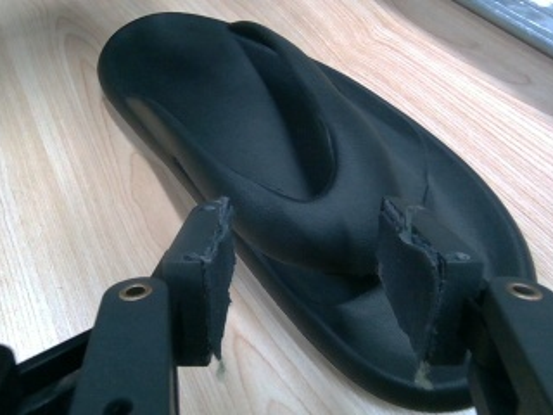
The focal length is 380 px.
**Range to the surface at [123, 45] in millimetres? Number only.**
230

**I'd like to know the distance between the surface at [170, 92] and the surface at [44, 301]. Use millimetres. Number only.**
127

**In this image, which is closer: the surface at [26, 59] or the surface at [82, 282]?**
surface at [82, 282]

